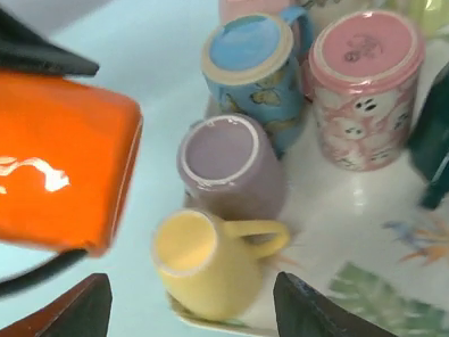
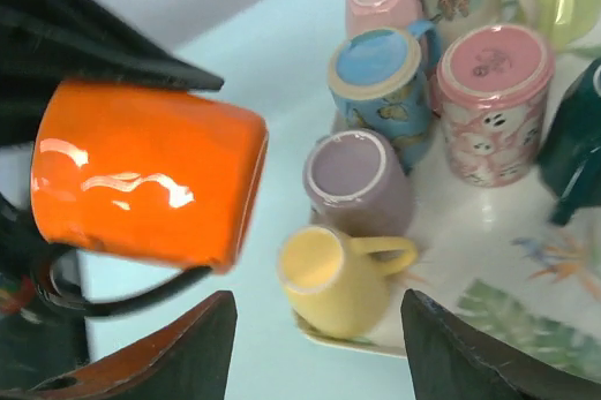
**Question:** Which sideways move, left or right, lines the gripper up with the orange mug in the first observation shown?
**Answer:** left

